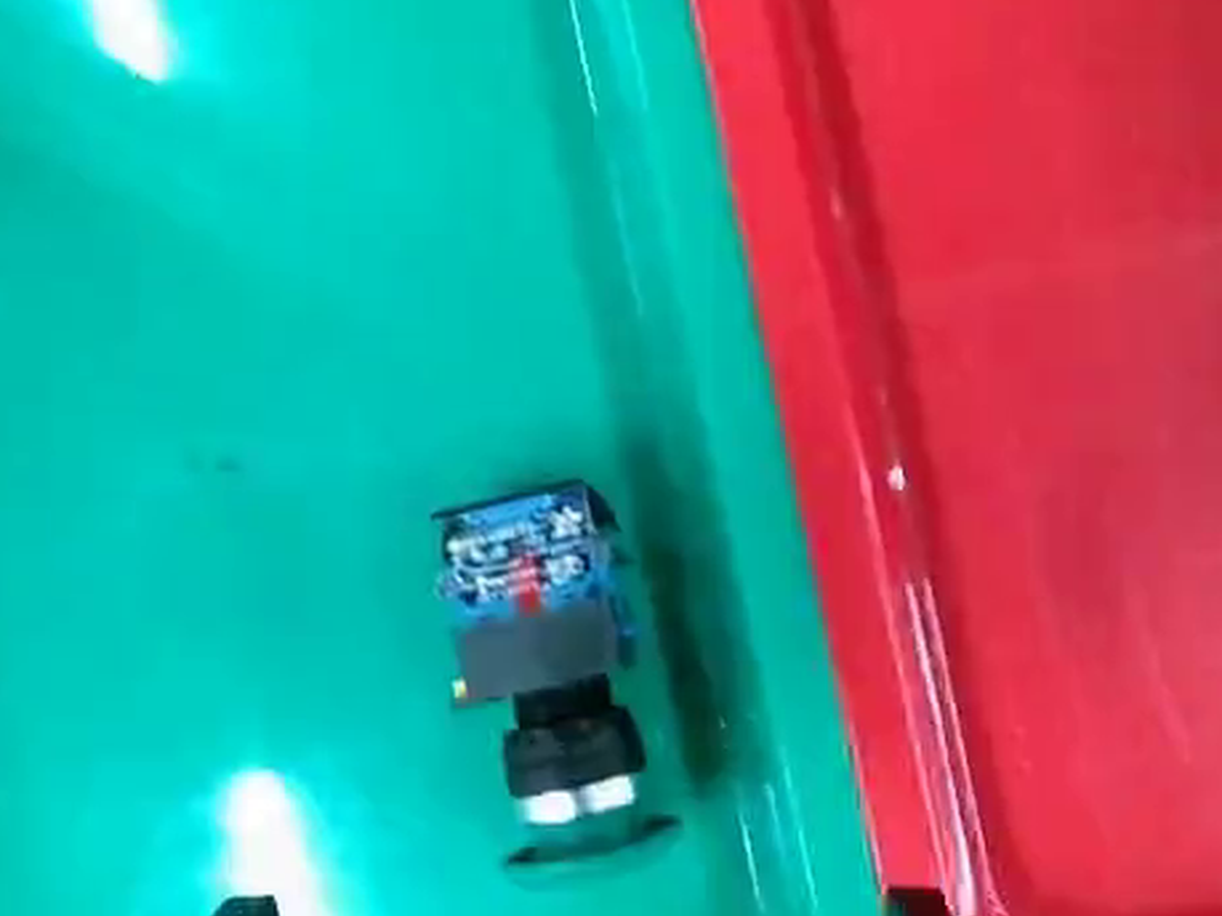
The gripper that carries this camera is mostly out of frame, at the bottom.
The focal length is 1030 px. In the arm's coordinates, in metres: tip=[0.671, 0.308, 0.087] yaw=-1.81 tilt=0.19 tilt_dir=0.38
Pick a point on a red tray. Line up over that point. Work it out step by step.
Red tray: at (1116, 179)
Going straight down, the gripper lands at: (652, 791)
Gap right in the image ≈ 0.104 m
Gap up in the image ≈ 0.135 m
Image right, in the arm's axes = (cos(yaw), sin(yaw)) = (cos(-1.81), sin(-1.81)) = (-0.237, -0.972)
Image up, in the arm's axes = (-sin(yaw), cos(yaw)) = (0.972, -0.237)
Move = gap right * image right + gap up * image up = 0.104 * (-0.237, -0.972) + 0.135 * (0.972, -0.237) = (0.107, -0.133) m
Goal = tip + move = (0.671, 0.308) + (0.107, -0.133) = (0.778, 0.175) m
Distance to move = sqrt(0.107^2 + (-0.133)^2) = 0.171 m
Lined up to begin with (within 0.02 m)? 0.171 >= 0.02, so no
